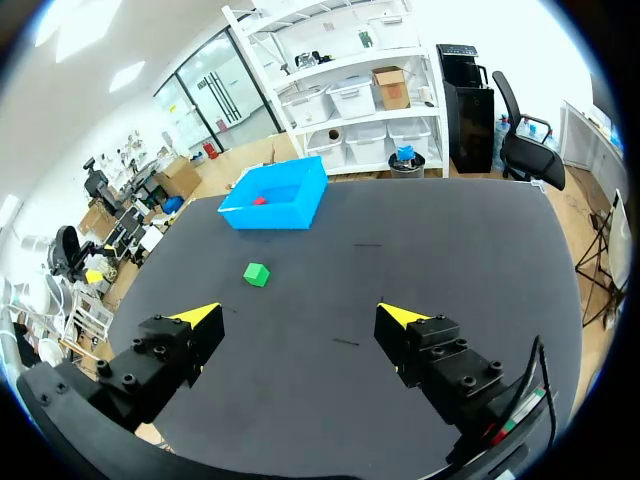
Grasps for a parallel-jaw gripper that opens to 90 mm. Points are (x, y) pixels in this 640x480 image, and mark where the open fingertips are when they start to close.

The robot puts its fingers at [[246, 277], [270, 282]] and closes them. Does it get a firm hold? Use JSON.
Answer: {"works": true}

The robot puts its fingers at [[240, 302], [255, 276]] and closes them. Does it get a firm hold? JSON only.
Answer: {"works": false, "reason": "finger_hits_object"}

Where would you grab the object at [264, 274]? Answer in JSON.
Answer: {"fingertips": [[252, 290], [266, 265]]}

